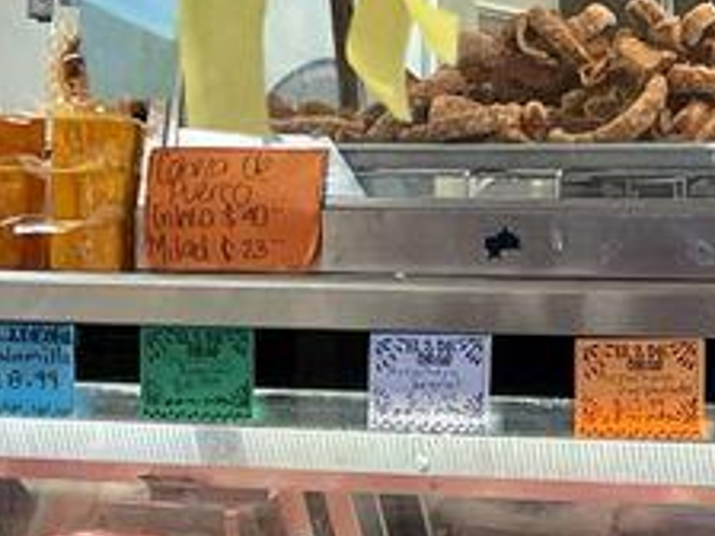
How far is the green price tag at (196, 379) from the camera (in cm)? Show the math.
Edge pixels: (138, 374), (255, 374)
Real size: about 11.7 cm
Size in pixels = 255 - 138 = 117 px
Focal length: about 2280 px
Distance = focal length * real size / size in pixels = 2280 * 11.7 / 117 = 228.0 cm
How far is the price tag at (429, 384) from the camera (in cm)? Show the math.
Edge pixels: (367, 383), (491, 383)
Real size: about 12.0 cm
Size in pixels = 491 - 367 = 124 px
Distance = focal length * real size / size in pixels = 2280 * 12.0 / 124 = 220.6 cm
